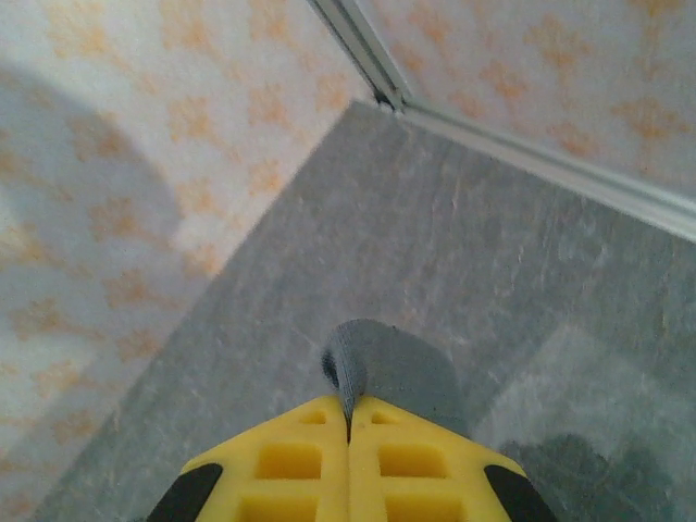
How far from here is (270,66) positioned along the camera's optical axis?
49.7cm

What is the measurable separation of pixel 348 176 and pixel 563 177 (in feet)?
0.81

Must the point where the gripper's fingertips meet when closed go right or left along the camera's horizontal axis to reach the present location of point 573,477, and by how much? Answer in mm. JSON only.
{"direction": "right", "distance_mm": 156}

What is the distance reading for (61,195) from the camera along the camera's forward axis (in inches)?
17.04

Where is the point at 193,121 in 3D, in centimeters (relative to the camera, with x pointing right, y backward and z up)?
(-17.9, -47.6, 15.3)

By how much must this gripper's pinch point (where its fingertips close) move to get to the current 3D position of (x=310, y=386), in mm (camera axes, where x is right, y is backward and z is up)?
(-44, -349, -99)

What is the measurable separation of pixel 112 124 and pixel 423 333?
0.38 m

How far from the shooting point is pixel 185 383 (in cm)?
54.3

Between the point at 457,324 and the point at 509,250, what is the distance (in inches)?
3.25

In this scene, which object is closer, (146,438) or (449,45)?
(449,45)

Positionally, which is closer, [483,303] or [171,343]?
[483,303]

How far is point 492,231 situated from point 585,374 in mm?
148

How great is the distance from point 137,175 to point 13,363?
0.864 feet

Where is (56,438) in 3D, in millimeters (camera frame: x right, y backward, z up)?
(-399, -567, -244)

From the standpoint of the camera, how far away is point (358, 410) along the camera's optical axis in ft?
0.27

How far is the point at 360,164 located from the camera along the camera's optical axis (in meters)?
0.53

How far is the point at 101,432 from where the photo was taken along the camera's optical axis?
592 millimetres

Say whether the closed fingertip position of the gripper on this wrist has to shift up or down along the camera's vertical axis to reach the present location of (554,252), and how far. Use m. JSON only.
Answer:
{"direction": "up", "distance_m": 0.039}

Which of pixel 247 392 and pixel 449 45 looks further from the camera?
pixel 247 392

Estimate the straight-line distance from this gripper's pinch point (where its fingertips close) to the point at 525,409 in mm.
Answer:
285

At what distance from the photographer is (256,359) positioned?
49.5 centimetres

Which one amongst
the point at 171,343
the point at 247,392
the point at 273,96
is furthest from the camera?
the point at 171,343

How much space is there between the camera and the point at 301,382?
17.68 inches

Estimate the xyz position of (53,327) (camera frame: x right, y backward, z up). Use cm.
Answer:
(-35.1, -49.4, -8.3)

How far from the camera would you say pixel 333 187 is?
53.9 centimetres

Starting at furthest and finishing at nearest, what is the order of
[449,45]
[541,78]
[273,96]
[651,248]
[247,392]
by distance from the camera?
1. [273,96]
2. [247,392]
3. [449,45]
4. [541,78]
5. [651,248]

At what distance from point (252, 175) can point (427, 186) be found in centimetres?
23.2
